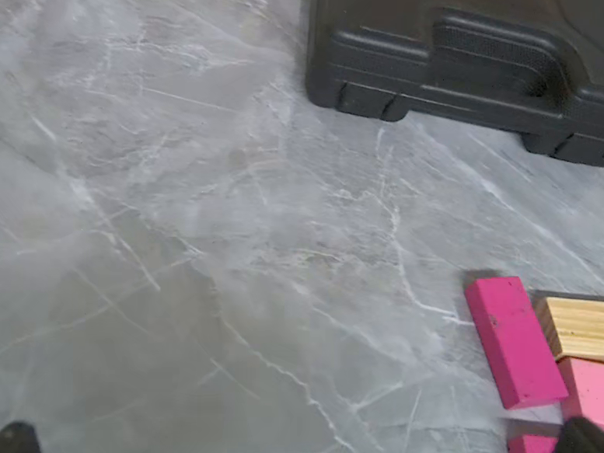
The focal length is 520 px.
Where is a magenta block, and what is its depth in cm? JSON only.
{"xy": [527, 378], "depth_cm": 25.7}
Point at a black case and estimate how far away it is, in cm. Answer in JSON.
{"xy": [465, 21], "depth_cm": 34.4}
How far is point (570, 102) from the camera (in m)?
0.331
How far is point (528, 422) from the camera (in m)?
0.260
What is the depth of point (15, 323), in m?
0.235
